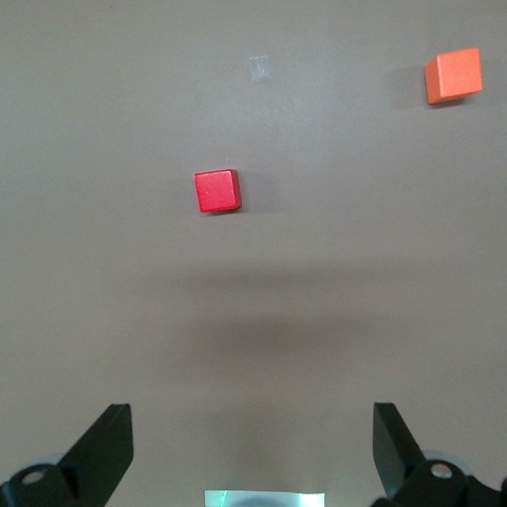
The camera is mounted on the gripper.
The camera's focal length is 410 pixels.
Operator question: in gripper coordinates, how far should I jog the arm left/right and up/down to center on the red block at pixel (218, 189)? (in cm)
6.8 cm left, 11.7 cm up
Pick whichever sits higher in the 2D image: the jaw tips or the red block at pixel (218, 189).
the red block at pixel (218, 189)
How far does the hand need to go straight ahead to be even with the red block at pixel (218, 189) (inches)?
approximately 14.5 in
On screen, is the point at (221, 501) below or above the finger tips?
below
